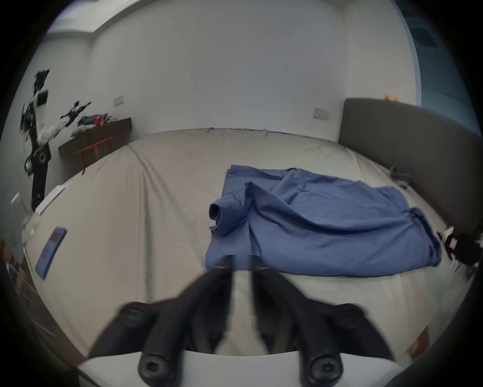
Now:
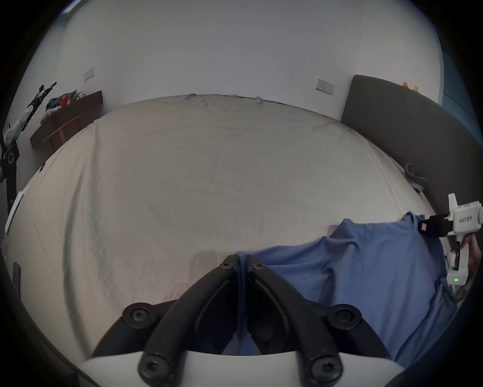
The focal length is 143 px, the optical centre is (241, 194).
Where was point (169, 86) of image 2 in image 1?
[191, 120]
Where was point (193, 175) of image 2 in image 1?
[225, 176]
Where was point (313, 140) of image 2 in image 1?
[302, 158]
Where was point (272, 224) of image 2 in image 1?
hidden
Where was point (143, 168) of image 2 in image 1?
[193, 173]
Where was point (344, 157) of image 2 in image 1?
[324, 167]
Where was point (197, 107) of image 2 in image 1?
[218, 139]
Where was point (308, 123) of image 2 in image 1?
[302, 148]
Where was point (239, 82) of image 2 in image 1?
[249, 117]
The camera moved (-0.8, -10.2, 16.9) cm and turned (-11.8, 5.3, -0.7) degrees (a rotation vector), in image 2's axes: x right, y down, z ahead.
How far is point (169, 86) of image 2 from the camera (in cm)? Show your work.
Match in image 1: (191, 120)
Lens distortion: too large to triangulate
Depth by eye ≈ 80.6 cm
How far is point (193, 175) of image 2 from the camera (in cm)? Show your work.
Match in image 1: (225, 176)
Lens distortion: small
Corrected for the turn = (225, 176) rotated by (11.8, -5.3, 0.7) degrees = (211, 144)
Shift in y = 144 − 175 = -31 px
Pixels from centre = 144 − 194 = -50 px
Depth = (focal length × move down − pixels from centre × move ahead) ÷ shift = (143 × (-10.2) − (-50) × 16.9) ÷ (-31) = (-1458.6 − (-845)) ÷ (-31) = -613.6 ÷ (-31) = 19.8 cm
